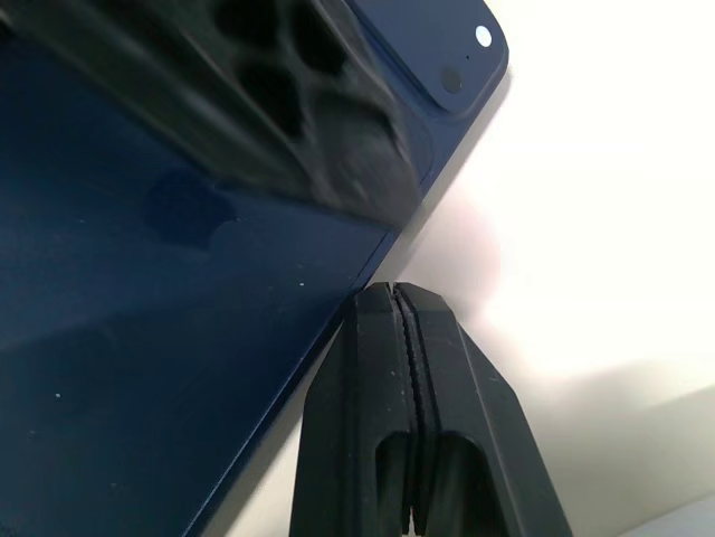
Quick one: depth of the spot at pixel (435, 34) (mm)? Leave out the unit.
104

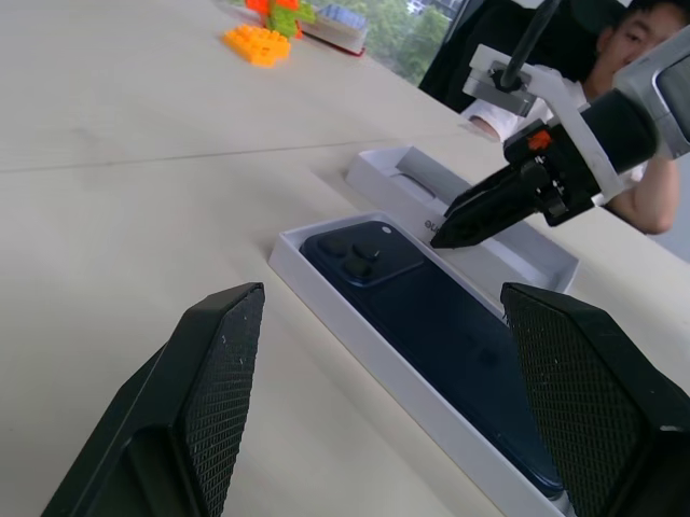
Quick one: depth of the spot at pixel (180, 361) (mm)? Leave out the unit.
66

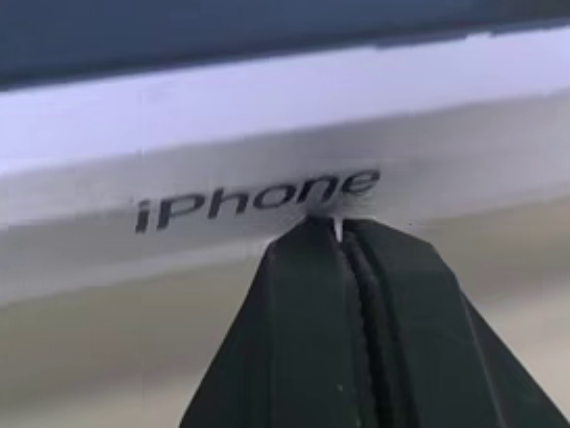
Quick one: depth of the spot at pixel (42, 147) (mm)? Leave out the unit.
77

